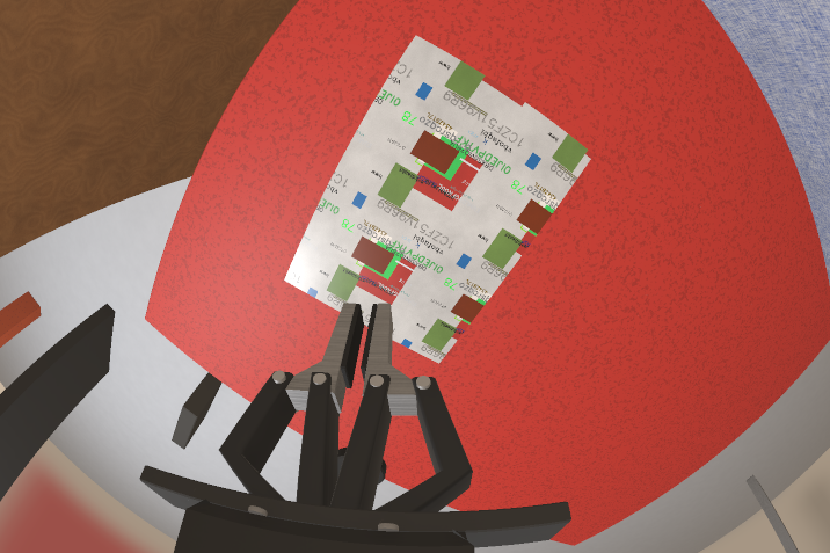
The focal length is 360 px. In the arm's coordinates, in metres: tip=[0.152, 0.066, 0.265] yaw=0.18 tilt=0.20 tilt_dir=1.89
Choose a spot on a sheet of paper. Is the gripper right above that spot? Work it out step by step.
Sheet of paper: pixel (435, 199)
Spot straight below the gripper: (412, 203)
Offset right in the picture ≈ 0.023 m
Offset up in the picture ≈ 0.003 m
Picture right, in the arm's axes = (cos(yaw), sin(yaw)) = (cos(0.18), sin(0.18)) = (0.984, 0.179)
Picture up, in the arm's axes = (-sin(yaw), cos(yaw)) = (-0.179, 0.984)
Move = offset right * picture right + offset up * picture up = 0.023 * (0.984, 0.179) + 0.003 * (-0.179, 0.984) = (0.022, 0.007) m
Goal = tip + move = (0.152, 0.066) + (0.022, 0.007) = (0.174, 0.073) m
Distance to move = sqrt(0.022^2 + 0.007^2) = 0.023 m
Lined up (within 0.02 m)? 0.023 >= 0.02, so no
